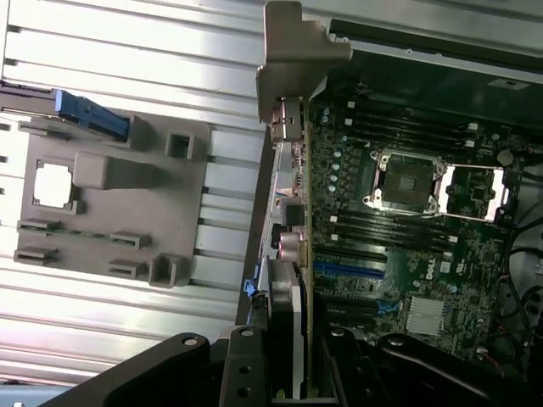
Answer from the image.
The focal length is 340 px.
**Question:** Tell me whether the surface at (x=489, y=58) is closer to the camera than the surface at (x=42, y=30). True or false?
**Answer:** True.

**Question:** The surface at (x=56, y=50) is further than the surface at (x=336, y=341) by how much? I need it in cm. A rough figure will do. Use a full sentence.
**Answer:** The additional distance from the camera to the surface at (x=56, y=50), beyond the surface at (x=336, y=341), is 31 cm.

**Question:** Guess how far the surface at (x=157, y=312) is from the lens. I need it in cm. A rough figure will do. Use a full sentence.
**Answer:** In camera coordinates, the surface at (x=157, y=312) has a depth of 43 cm.

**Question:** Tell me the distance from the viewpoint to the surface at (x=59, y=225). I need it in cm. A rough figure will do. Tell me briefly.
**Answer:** The depth of the surface at (x=59, y=225) is 41 cm.

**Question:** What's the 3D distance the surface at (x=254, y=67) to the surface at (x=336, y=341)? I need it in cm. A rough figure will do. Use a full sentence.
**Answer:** The distance of the surface at (x=254, y=67) from the surface at (x=336, y=341) is about 38 cm.

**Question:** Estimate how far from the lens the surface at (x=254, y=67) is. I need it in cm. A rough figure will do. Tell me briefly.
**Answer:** The surface at (x=254, y=67) is at a depth of 41 cm.

